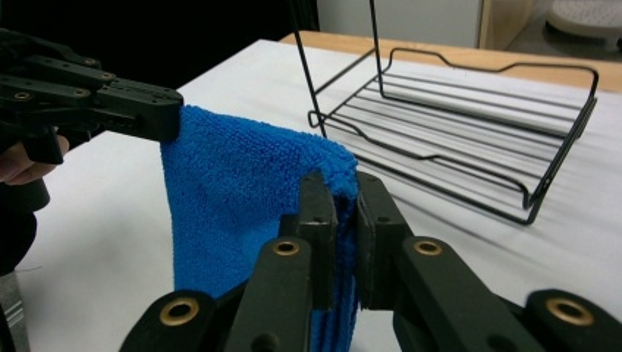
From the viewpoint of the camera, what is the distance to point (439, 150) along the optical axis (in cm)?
30.3

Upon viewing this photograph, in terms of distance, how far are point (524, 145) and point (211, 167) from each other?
268 mm

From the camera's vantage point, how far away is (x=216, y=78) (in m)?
0.571

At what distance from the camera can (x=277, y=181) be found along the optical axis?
12.8 cm

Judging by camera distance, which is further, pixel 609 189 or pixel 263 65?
pixel 263 65

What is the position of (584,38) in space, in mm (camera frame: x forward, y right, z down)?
(1432, 1239, -618)

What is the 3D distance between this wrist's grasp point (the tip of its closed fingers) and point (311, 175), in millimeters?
12

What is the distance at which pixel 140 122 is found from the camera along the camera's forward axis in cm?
17.0

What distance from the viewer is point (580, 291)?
189 mm

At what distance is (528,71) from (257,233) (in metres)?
0.407

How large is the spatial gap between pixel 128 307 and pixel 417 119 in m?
0.326

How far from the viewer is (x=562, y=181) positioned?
0.247m

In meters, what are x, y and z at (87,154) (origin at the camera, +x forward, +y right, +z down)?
(0.473, -0.334, -0.031)

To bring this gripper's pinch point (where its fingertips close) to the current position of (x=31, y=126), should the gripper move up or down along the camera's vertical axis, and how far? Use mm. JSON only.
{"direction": "up", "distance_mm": 30}

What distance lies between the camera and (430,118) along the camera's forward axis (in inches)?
13.44

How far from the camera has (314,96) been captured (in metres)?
0.306

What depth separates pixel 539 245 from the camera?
215mm

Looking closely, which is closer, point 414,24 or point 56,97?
point 56,97

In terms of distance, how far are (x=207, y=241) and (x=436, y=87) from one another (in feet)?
1.066

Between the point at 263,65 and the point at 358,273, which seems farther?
the point at 263,65

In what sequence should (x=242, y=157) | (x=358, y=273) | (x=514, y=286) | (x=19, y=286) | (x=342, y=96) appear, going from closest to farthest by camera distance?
1. (x=358, y=273)
2. (x=242, y=157)
3. (x=514, y=286)
4. (x=19, y=286)
5. (x=342, y=96)

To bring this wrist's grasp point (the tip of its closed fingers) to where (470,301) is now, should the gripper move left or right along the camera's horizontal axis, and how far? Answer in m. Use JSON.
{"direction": "right", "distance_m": 0.018}

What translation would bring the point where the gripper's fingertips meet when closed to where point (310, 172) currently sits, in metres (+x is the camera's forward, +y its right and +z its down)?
(-0.002, -0.009, -0.008)

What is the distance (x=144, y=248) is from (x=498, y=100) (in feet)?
1.272

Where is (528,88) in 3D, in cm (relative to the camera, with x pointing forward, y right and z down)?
(33.6, 23.2, -9.2)

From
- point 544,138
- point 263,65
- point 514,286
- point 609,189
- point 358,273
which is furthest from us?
point 263,65

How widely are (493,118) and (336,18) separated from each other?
157.8cm
